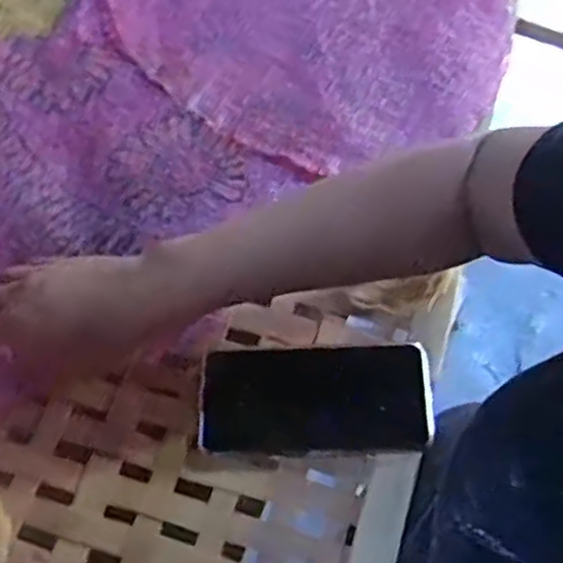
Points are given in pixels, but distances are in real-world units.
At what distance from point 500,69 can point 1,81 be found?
0.412m

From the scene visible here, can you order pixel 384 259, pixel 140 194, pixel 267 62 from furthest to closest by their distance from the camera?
1. pixel 267 62
2. pixel 140 194
3. pixel 384 259

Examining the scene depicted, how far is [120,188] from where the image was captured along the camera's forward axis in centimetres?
60.2

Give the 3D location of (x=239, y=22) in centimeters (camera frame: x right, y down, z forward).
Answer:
(-3.7, -22.6, 67.8)

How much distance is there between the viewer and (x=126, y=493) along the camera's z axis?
0.521 metres

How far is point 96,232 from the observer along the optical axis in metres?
0.588

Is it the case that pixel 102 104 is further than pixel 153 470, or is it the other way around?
pixel 102 104

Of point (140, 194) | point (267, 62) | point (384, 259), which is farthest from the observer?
point (267, 62)

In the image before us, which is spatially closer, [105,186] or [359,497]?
[359,497]

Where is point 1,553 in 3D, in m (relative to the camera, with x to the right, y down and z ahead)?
(-0.172, 0.167, 0.498)

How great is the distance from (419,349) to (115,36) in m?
0.374

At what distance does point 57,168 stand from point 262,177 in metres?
0.159

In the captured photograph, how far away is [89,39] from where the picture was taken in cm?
67.2

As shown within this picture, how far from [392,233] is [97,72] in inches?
12.31

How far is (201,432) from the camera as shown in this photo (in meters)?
0.535

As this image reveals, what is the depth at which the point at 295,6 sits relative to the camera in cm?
68.6

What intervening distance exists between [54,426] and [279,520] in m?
0.164

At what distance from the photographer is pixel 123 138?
0.620m

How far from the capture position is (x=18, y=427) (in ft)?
1.767

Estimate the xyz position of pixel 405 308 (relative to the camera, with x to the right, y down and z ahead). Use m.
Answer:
(0.092, 0.020, 0.576)

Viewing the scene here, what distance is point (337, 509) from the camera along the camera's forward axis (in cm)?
52.0

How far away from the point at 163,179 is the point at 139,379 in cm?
15.4

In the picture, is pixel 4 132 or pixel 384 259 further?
pixel 4 132
